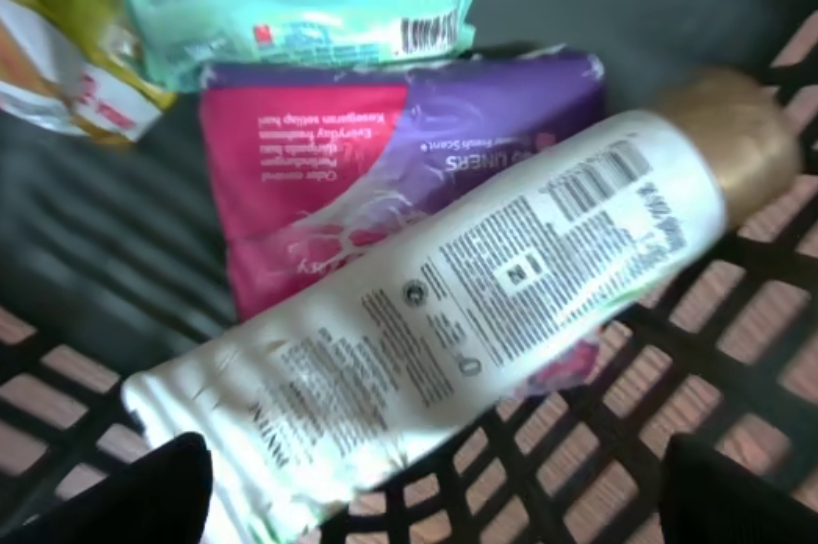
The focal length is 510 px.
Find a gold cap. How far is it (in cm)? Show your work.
Position in the image: (737, 133)
Endpoints: (697, 78), (774, 199)
Span in the image = sqrt((774 - 697)**2 + (199 - 78)**2) = 143 px
True span ~ 4.1 cm
Distance from the camera = focal length * true span / span in the image = 510 * 4.1 / 143 = 14.6 cm
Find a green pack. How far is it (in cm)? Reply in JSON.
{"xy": [299, 24], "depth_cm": 16.2}
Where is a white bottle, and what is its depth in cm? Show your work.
Position in the image: (455, 297)
Endpoints: (431, 217), (523, 383)
Span in the image = sqrt((523 - 431)**2 + (383 - 217)**2) = 190 px
True span ~ 5.5 cm
Distance from the camera = focal length * true span / span in the image = 510 * 5.5 / 190 = 14.8 cm
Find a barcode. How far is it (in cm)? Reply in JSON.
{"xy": [588, 186], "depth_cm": 13.8}
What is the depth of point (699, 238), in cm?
13.9
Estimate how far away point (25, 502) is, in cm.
14.4
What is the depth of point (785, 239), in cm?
15.3
